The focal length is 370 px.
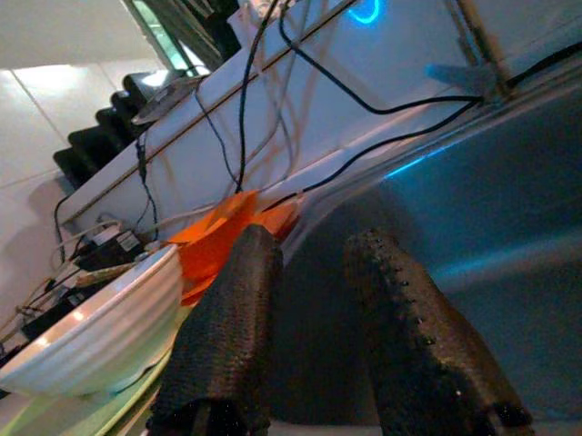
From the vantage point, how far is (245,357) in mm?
61

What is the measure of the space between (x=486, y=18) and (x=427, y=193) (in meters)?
0.223

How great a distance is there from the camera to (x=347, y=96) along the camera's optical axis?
1.771 feet

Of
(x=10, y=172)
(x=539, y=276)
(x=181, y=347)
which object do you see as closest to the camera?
(x=181, y=347)

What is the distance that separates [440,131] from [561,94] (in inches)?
5.37

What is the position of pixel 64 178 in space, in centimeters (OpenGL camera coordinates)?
(-59.6, 9.2, -95.0)

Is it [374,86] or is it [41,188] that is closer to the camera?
[374,86]

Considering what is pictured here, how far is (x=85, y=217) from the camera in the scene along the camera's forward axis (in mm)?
886

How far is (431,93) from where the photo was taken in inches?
19.28

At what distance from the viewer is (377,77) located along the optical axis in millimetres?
507

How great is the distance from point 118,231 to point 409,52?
0.648 meters

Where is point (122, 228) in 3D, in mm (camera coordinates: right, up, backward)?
(-368, -32, -790)

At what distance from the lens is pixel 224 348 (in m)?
0.061

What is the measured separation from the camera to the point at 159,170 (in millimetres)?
733

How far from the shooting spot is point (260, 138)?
61.6 cm

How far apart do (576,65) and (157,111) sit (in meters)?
0.568

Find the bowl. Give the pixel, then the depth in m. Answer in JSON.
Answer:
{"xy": [101, 337], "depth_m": 0.250}

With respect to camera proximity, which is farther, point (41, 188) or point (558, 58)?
point (41, 188)
